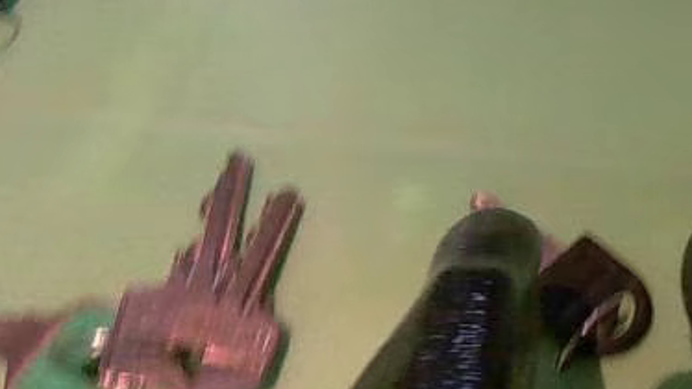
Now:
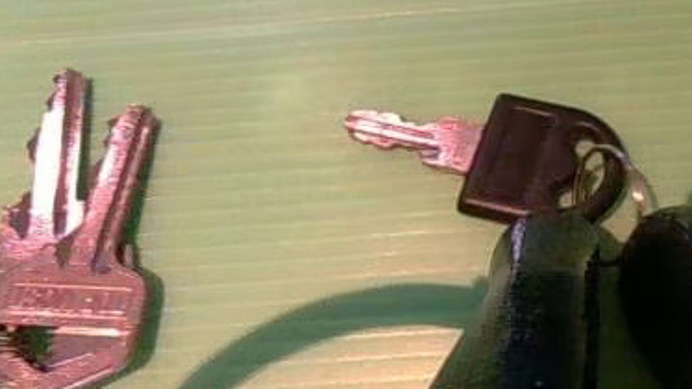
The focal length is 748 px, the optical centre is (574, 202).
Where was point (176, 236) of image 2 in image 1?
[307, 295]
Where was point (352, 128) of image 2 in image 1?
hidden
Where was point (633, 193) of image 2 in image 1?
moved
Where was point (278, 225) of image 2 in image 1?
[389, 299]
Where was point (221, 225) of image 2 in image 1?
[343, 292]
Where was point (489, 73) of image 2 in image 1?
[567, 208]
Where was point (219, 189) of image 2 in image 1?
[345, 264]
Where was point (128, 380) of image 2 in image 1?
out of view
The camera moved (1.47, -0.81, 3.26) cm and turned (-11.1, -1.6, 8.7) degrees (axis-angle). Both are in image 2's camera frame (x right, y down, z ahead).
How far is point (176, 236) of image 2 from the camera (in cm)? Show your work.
In image 1: (307, 295)
Lens distortion: small
Corrected for the turn = (307, 295) rotated by (11.1, 1.6, -8.7) degrees = (339, 187)
Parallax in x = 339 - 176 = 163 px
Pixels from centre = 339 - 574 = -235 px
Depth = (focal length * move right - pixels from centre * move ahead) / parallax = (748 * 1.47 - (-235) * 3.26) / 163 = (1099.56 - (-766.1)) / 163 = 1865.66 / 163 = 11.4 cm
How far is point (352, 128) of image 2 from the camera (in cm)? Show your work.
In image 1: hidden, so can't triangulate
Estimated depth ~ 11.8 cm
